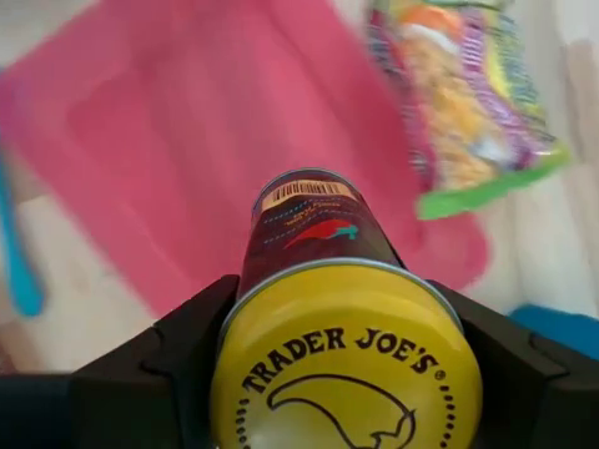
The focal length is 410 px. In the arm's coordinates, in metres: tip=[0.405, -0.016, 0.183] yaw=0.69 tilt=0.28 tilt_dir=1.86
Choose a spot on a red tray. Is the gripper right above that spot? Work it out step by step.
Red tray: at (179, 137)
Going straight down, the gripper lands at: (330, 296)
Error right in the picture ≈ -0.069 m
Error up in the picture ≈ 0.064 m
Picture right, in the arm's axes = (cos(yaw), sin(yaw)) = (cos(0.69), sin(0.69)) = (0.771, 0.637)
Picture up, in the arm's axes = (-sin(yaw), cos(yaw)) = (-0.637, 0.771)
Move = error right × picture right + error up × picture up = -0.069 × (0.771, 0.637) + 0.064 × (-0.637, 0.771) = (-0.094, 0.005) m
Goal = tip + move = (0.405, -0.016) + (-0.094, 0.005) = (0.311, -0.011) m
Length of the move = √((-0.094)² + 0.005²) = 0.094 m
Lined up (within 0.02 m)? 0.094 ≥ 0.02, so no
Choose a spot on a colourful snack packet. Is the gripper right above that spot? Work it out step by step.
Colourful snack packet: at (466, 106)
Going straight down, the gripper lands at: (330, 296)
Error right in the picture ≈ 0.106 m
Error up in the picture ≈ 0.076 m
Picture right, in the arm's axes = (cos(yaw), sin(yaw)) = (cos(0.69), sin(0.69)) = (0.771, 0.637)
Picture up, in the arm's axes = (-sin(yaw), cos(yaw)) = (-0.637, 0.771)
Move = error right × picture right + error up × picture up = 0.106 × (0.771, 0.637) + 0.076 × (-0.637, 0.771) = (0.033, 0.126) m
Goal = tip + move = (0.405, -0.016) + (0.033, 0.126) = (0.438, 0.110) m
Length of the move = √(0.033² + 0.126²) = 0.130 m
Lined up (within 0.02 m)? 0.130 ≥ 0.02, so no
